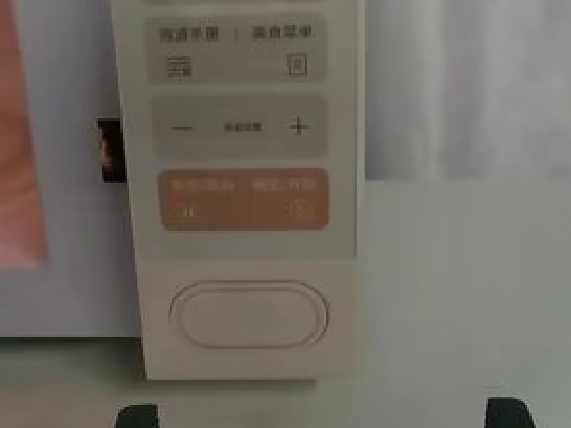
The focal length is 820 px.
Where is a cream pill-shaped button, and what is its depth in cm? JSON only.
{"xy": [212, 314], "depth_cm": 29.7}
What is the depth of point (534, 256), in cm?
42.7
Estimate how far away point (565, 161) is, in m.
0.600
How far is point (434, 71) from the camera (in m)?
0.584
